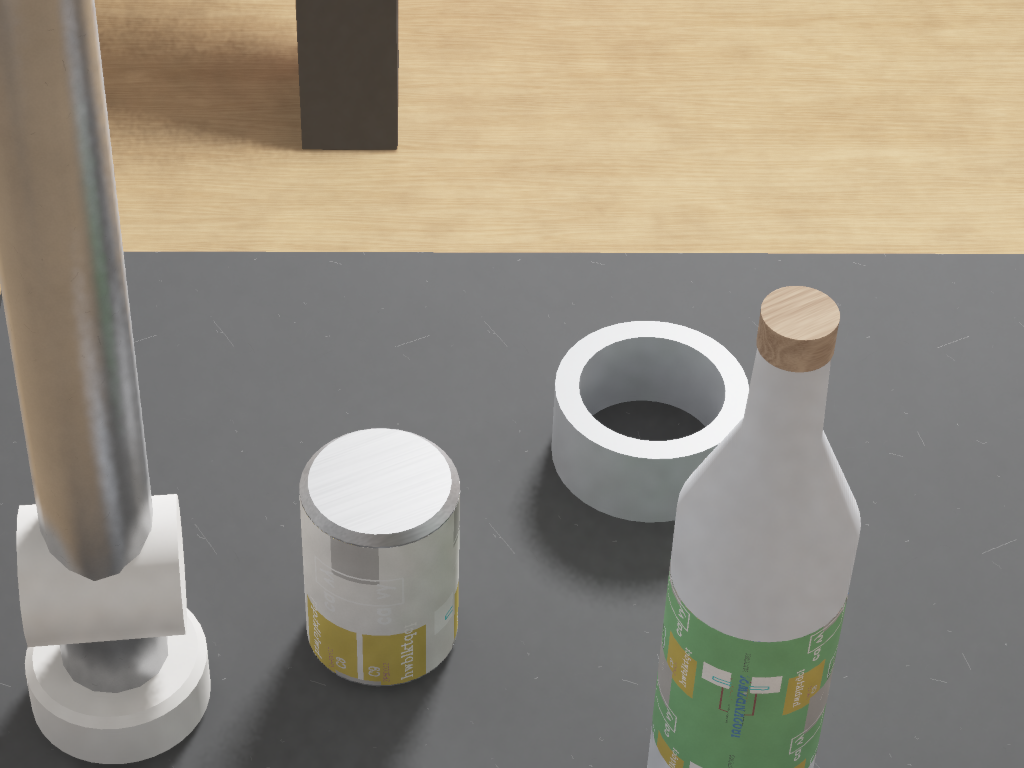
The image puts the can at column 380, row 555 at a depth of 1068 mm.
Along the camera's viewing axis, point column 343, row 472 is 1090 mm out.
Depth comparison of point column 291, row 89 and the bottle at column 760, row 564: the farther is point column 291, row 89.
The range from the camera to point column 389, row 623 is 1103 mm.
